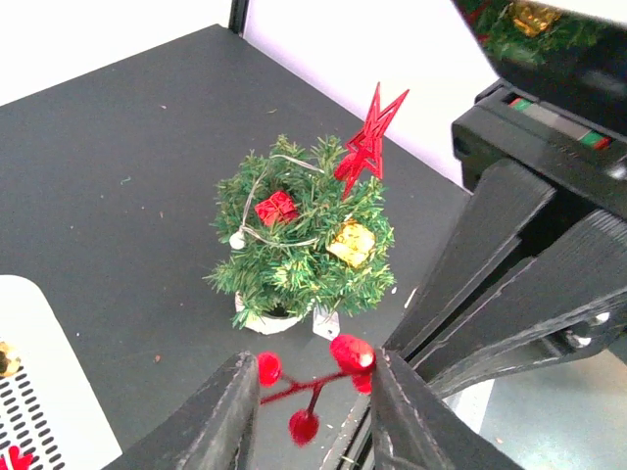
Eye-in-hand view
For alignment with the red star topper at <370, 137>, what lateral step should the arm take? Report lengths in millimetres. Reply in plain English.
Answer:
The lateral move that lines the hand up with the red star topper at <370, 137> is 36 mm to the right.
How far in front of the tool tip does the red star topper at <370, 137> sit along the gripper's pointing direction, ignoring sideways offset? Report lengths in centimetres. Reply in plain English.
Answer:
Moving straight along its axis, the tool tip reaches the level of the red star topper at <370, 137> after 20.4 cm.
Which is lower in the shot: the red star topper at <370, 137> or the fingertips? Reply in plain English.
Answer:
The fingertips are lower in the shot.
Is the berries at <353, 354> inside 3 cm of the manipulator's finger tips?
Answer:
Yep
